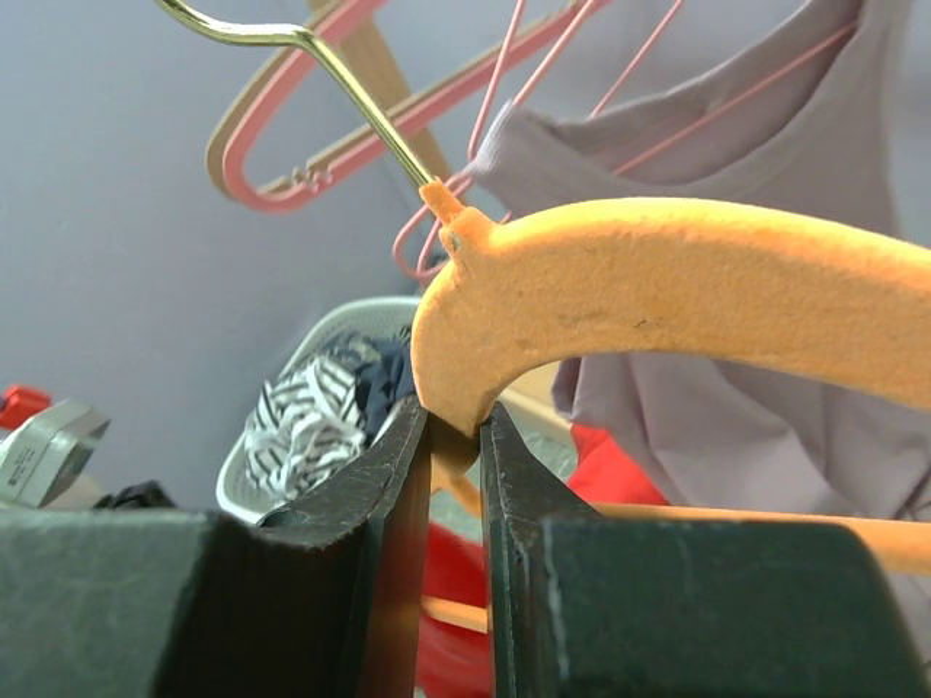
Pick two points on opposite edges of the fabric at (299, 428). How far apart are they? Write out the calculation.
Real size ≈ 15.3 cm
Edge pixels: (248, 460), (354, 396)
Size in pixels = sqrt((354 - 248)^2 + (460 - 396)^2) = 124 px
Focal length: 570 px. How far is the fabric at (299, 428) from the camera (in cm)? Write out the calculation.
Distance from the camera = focal length * real size / size in pixels = 570 * 15.3 / 124 = 70.3 cm
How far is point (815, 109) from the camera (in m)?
0.35
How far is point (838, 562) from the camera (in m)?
0.03
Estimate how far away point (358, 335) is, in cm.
83.4
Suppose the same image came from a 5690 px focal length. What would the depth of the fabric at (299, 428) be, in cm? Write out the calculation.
Distance from the camera = focal length * real size / size in pixels = 5690 * 15.3 / 124 = 702.1 cm
